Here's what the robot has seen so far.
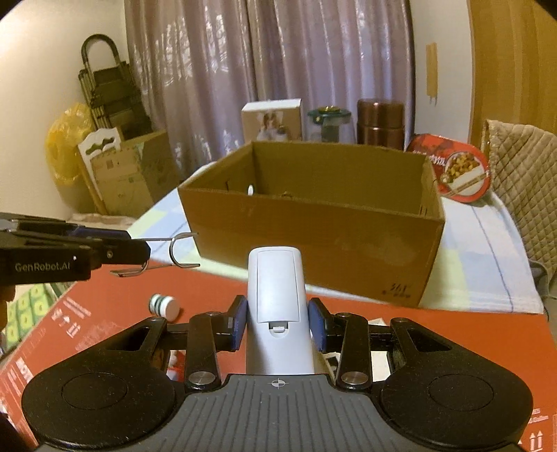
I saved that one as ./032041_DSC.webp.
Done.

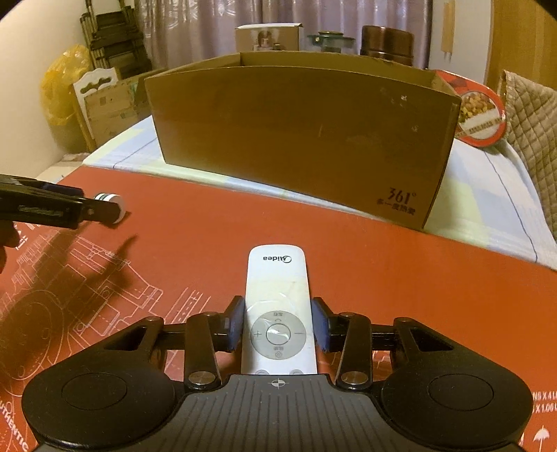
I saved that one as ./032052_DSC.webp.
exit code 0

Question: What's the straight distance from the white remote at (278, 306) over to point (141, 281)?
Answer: About 12.4 cm apart.

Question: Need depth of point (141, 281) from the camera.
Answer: Somewhere near 19.1 cm.

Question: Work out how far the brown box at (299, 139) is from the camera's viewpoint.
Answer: Around 21.9 cm.

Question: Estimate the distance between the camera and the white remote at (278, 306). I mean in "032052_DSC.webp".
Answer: Roughly 13.8 cm.

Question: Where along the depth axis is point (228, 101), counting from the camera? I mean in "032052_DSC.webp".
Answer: Somewhere near 22.1 cm.

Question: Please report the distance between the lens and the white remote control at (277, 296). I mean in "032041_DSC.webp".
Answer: It's about 13.7 cm away.

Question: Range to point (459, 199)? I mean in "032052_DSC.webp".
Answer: Approximately 25.5 cm.

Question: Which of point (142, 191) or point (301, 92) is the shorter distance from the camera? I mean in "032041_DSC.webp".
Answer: It's point (142, 191).

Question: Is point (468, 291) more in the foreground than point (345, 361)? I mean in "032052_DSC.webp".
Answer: no

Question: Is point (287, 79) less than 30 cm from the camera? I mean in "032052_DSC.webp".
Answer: yes

